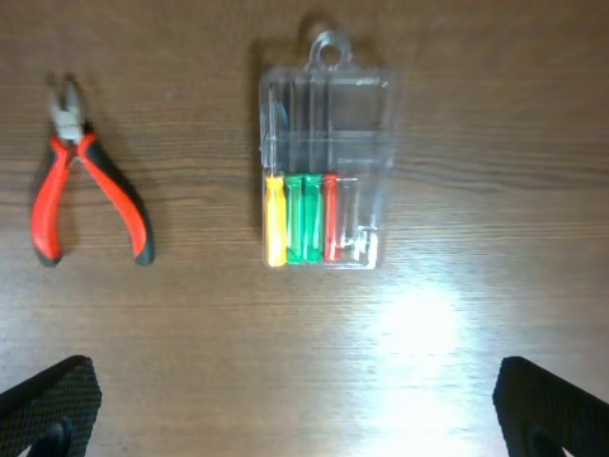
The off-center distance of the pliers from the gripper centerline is 123 mm to the left.
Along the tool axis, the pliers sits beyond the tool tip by 153 mm.
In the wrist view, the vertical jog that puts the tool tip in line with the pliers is 18 mm up.
